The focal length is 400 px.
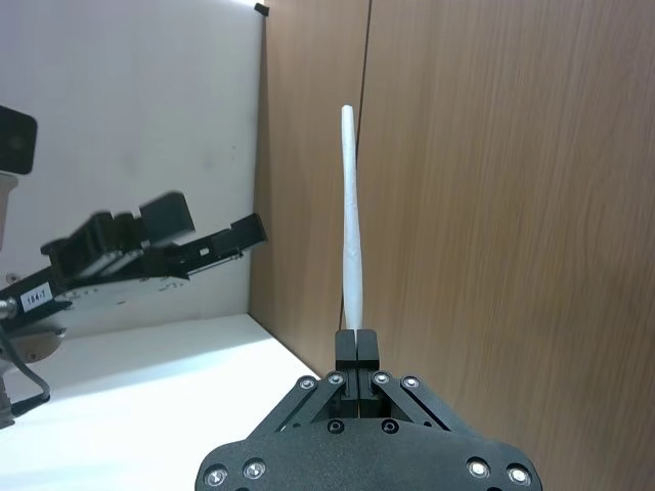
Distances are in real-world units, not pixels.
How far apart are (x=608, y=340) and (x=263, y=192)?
0.68m

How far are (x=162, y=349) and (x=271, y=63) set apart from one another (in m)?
0.60

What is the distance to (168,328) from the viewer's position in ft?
2.77

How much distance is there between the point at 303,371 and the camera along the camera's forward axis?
71.9 cm

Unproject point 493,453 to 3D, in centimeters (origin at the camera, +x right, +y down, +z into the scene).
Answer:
(3.9, 4.9, 9.4)

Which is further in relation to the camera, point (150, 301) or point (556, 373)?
point (150, 301)

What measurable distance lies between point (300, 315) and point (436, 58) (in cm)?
49.3

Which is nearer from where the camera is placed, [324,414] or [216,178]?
[324,414]

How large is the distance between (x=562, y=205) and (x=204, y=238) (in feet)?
1.01

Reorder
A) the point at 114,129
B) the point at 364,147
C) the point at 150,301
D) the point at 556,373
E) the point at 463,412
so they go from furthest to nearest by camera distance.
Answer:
the point at 150,301 → the point at 114,129 → the point at 364,147 → the point at 463,412 → the point at 556,373

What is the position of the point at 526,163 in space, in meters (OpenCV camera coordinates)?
(0.189, -0.079, 0.384)

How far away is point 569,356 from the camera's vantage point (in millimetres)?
360

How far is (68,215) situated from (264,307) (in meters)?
0.42

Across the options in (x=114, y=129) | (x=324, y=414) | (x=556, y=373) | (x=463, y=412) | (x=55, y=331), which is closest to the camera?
(x=324, y=414)

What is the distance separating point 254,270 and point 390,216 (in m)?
0.47

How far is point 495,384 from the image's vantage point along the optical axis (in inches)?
16.74

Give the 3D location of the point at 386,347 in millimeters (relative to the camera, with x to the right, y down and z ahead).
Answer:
(80, 144, 568)

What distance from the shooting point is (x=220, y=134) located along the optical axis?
0.83 metres

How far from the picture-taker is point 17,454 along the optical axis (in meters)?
0.48

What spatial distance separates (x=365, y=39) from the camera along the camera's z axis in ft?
1.86

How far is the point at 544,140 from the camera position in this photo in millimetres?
368

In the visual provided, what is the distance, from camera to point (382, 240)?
561 millimetres

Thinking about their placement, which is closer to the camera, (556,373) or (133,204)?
(556,373)
